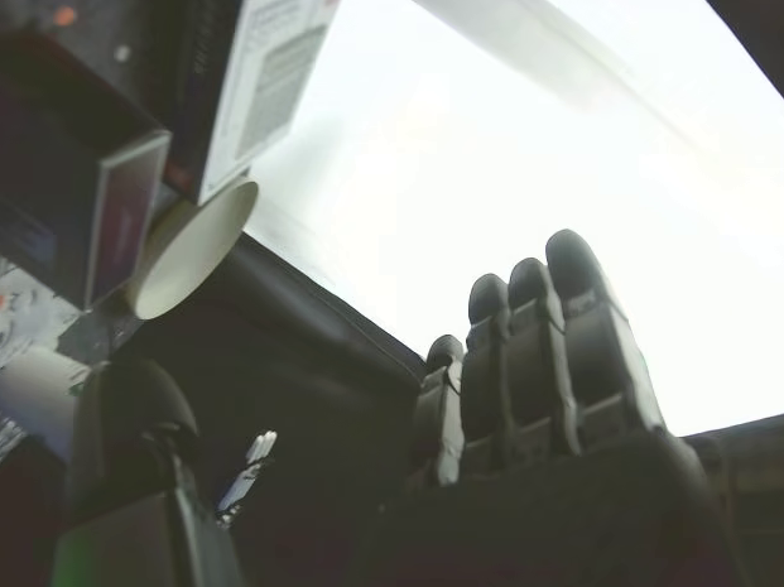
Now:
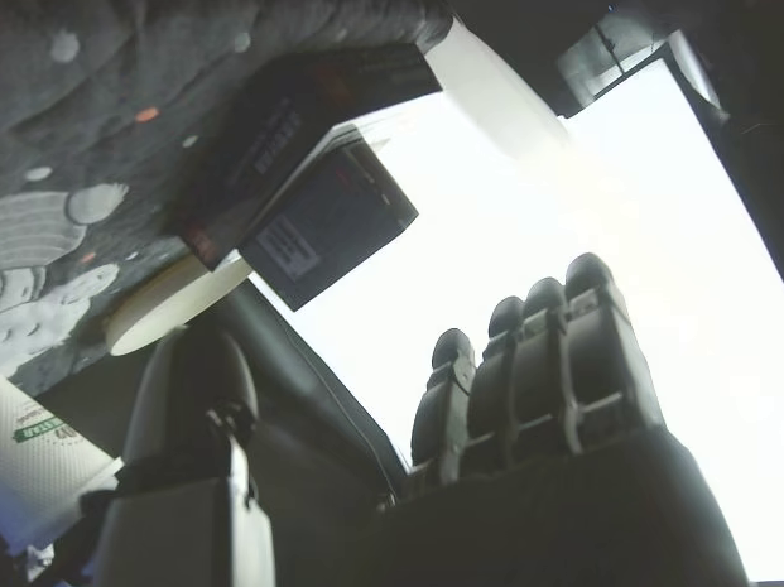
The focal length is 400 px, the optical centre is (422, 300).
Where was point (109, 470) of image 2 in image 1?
hidden
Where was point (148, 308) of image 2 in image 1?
[154, 260]
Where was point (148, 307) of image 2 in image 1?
[153, 259]
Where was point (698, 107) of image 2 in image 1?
out of view
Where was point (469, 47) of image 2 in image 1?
out of view
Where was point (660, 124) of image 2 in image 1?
out of view
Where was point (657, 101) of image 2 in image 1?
out of view
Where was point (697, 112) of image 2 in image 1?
out of view
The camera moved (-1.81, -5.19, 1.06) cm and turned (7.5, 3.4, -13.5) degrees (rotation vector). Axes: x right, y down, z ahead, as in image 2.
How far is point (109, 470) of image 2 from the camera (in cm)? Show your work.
In image 1: hidden, so can't triangulate
Depth by eye ≈ 27.4 cm
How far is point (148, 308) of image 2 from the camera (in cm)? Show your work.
In image 1: (154, 260)
Lens distortion: too large to triangulate
Depth by eye ≈ 30.5 cm
